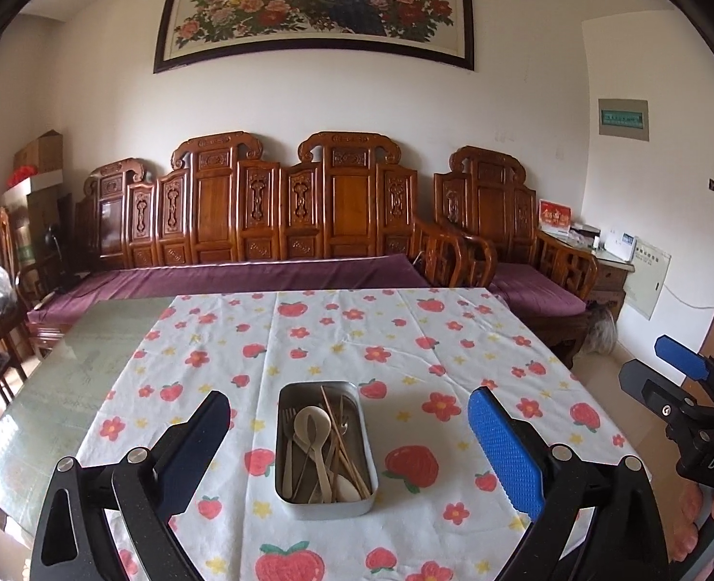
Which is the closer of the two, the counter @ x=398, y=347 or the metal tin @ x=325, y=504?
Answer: the metal tin
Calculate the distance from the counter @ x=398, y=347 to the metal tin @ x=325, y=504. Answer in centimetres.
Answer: 40.9 cm
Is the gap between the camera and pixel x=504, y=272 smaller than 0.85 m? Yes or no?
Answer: no
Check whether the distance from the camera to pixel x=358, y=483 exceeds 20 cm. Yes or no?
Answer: yes
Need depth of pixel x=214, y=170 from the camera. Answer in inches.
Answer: 51.8 in
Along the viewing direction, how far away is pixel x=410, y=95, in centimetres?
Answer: 133.5 cm
